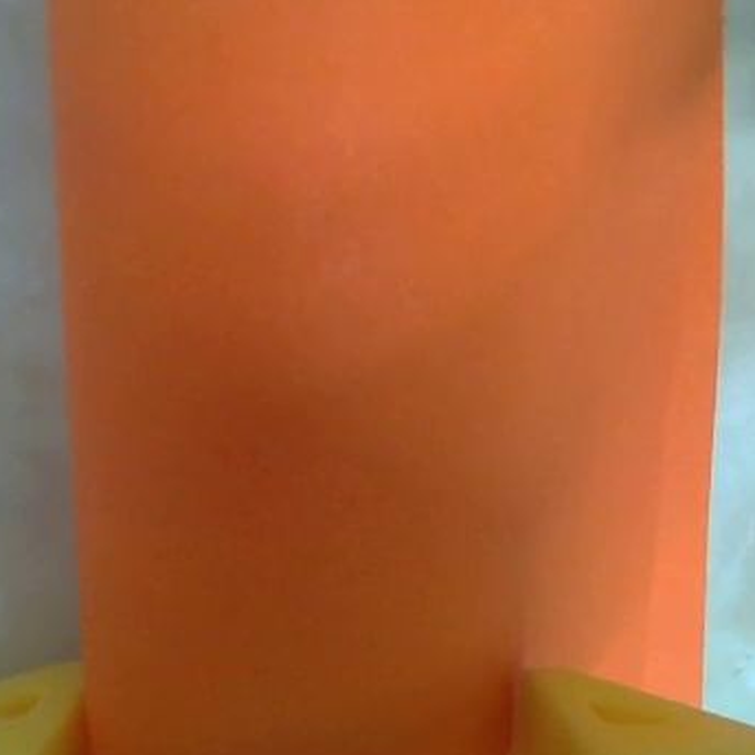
[request] wrist view, fingers at the orange paper at pixel (391, 104), up or down?
[reply] up
[request] How far does the hand need to go straight ahead to be even with the orange paper at pixel (391, 104)? Answer in millimetres. Roughly is fine.
[reply] around 16 mm
